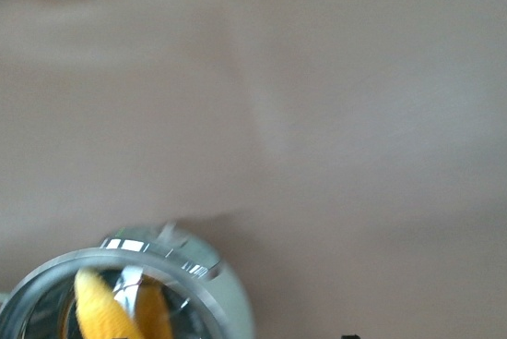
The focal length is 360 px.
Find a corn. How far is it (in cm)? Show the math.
Pixel: (151, 314)
Endpoints: (143, 333), (170, 324)
Span in pixels = √((170 − 143)² + (333 − 324)²) = 28 px
Actual span ≈ 2.7 cm
Distance = focal length × actual span / span in pixels = 360 × 2.7 / 28 = 34.7 cm
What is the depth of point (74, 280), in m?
0.348
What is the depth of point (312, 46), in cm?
42.0
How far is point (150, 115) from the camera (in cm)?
43.4
